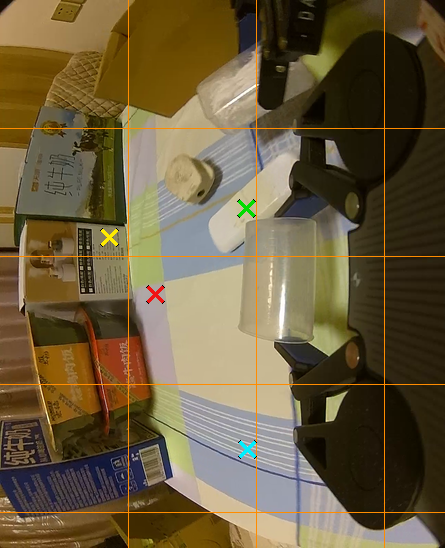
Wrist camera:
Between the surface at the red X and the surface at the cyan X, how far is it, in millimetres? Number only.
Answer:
232
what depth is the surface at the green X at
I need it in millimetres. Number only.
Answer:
212
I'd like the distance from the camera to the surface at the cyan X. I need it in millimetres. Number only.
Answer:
228
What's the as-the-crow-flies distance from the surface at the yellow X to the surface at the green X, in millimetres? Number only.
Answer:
277
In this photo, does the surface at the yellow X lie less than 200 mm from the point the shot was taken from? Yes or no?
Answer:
No
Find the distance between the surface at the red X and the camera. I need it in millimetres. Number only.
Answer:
348
